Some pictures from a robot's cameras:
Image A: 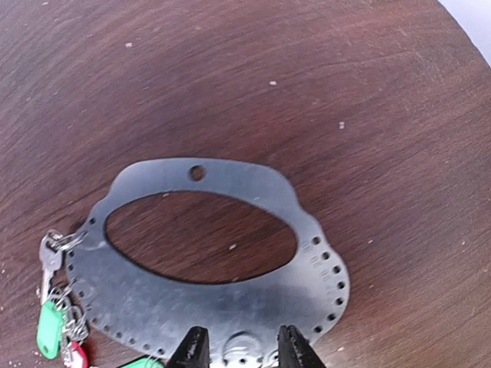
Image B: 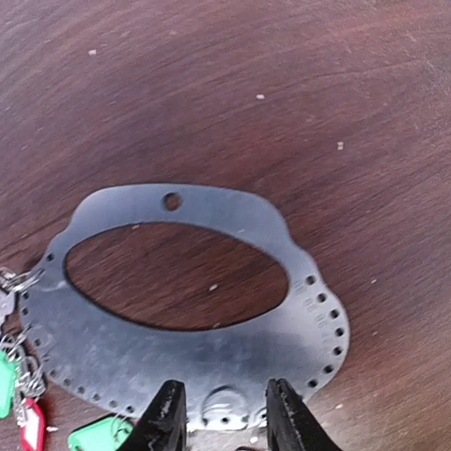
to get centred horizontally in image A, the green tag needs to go right.
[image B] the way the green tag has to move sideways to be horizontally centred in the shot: right.
